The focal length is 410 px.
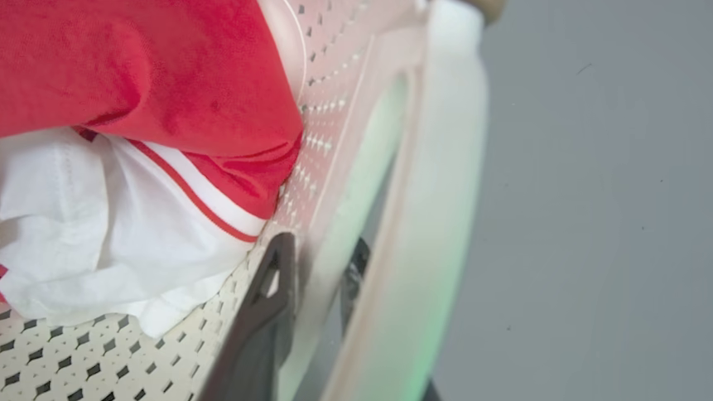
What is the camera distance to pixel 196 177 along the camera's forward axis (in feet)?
0.640

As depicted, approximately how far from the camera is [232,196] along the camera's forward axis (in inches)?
7.78

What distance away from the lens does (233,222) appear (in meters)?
0.198

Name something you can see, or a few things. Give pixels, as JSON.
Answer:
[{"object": "white cloth", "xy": [96, 234]}]

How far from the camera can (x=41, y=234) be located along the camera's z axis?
0.168 meters

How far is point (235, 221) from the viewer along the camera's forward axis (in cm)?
19.9
